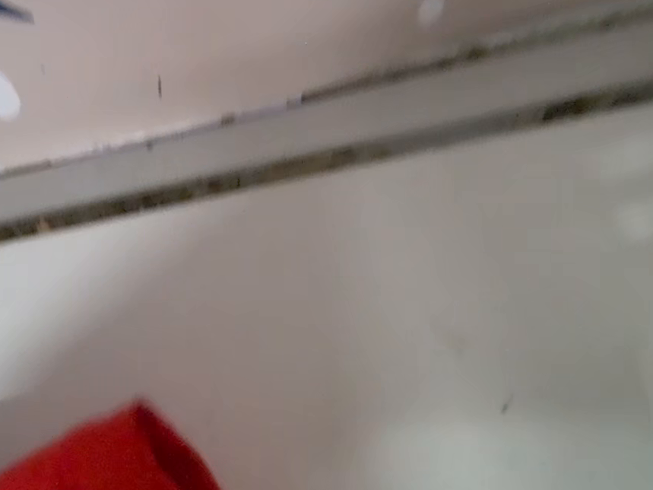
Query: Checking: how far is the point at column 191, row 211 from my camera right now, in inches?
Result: 7.0
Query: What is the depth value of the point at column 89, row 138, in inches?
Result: 7.9
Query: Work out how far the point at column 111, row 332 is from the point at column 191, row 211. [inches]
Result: 1.9
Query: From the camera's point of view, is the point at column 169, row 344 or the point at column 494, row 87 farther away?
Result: point at column 494, row 87
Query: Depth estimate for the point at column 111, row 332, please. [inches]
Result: 6.5
